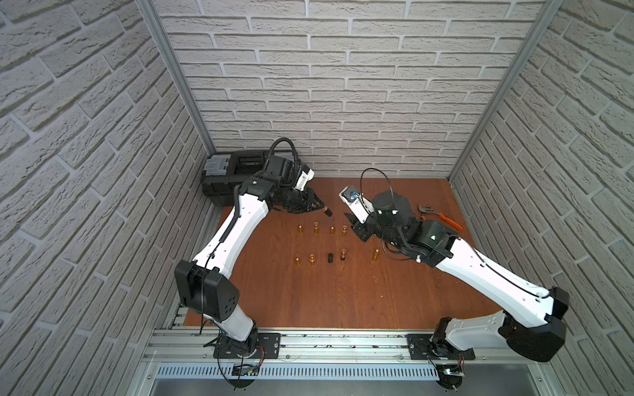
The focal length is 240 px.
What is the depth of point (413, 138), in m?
1.100
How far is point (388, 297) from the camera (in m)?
0.858
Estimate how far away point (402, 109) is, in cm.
98.7
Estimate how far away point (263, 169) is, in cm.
63.0
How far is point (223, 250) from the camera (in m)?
0.457
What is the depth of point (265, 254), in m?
0.957
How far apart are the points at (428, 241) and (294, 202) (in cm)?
36.0
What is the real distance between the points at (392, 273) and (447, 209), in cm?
44.5
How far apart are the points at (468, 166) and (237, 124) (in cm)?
108.5
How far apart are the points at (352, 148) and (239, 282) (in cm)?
75.5
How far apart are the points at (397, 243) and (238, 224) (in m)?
0.337
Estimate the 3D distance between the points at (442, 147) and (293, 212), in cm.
82.8
